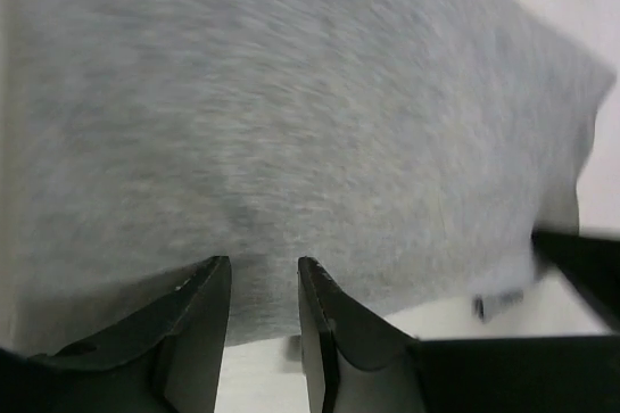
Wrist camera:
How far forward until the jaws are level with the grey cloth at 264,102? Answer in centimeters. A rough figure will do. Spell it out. five centimetres
